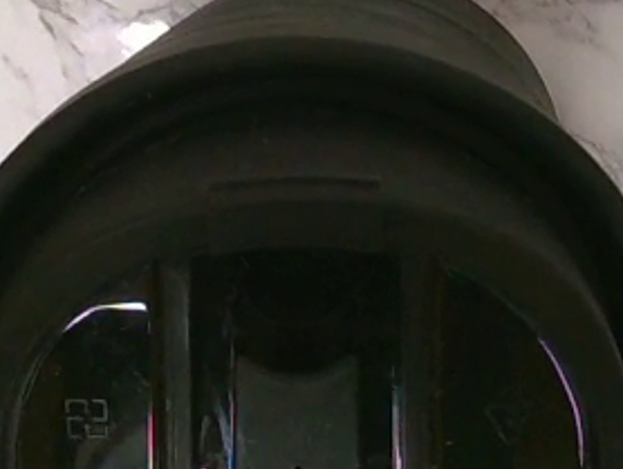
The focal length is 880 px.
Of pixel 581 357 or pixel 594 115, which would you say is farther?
pixel 594 115

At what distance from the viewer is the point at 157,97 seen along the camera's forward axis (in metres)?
0.093

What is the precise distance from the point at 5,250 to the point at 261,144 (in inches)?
1.25

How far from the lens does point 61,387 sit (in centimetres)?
9.1

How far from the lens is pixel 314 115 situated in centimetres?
9.2

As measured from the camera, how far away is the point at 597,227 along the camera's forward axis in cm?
9.7

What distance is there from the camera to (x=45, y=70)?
201 mm

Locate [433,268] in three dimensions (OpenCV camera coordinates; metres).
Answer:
(0.011, 0.003, 0.085)

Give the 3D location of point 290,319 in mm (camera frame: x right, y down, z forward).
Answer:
(-2, 8, 87)

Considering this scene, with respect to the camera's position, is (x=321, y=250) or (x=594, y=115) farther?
(x=594, y=115)

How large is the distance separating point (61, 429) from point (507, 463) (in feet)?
0.153

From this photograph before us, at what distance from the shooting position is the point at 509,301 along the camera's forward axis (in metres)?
0.086

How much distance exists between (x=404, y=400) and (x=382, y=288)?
0.039ft

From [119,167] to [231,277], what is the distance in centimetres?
1.9

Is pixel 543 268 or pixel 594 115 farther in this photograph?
pixel 594 115

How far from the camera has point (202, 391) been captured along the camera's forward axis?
0.089 meters

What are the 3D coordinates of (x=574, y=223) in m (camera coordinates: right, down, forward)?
(0.029, -0.001, 0.098)

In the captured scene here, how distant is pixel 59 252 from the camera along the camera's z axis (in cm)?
8.5

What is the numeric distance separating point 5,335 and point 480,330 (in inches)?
1.86

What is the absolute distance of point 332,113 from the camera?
0.302 feet

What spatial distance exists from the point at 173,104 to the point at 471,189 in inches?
1.28
